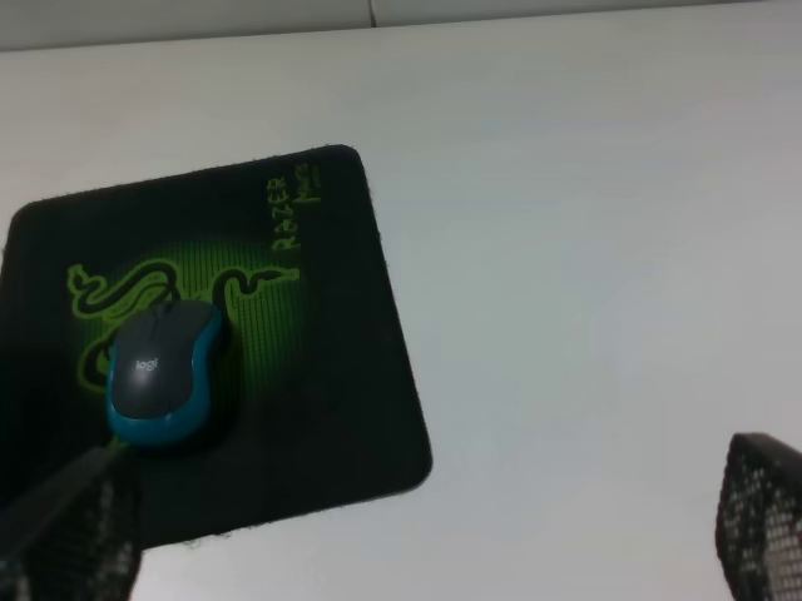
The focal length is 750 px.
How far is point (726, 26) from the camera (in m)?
0.587
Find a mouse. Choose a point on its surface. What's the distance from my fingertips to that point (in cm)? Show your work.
Where the fingertips would meet: pixel (427, 499), depth ≈ 12.0 cm
Mouse: pixel (166, 344), depth ≈ 40.4 cm
Forward = object depth - fingertip depth = 40.4 - 12.0 = 28.4 cm
Right of the fingertips ≈ -12.9 cm
Down from the fingertips ≈ -1.0 cm
Straight-line distance = √(forward² + right² + down²) = √(28.4² + (-12.9)² + (-1.0)²) = 31.2 cm
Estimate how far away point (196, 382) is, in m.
0.398
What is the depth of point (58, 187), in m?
0.549
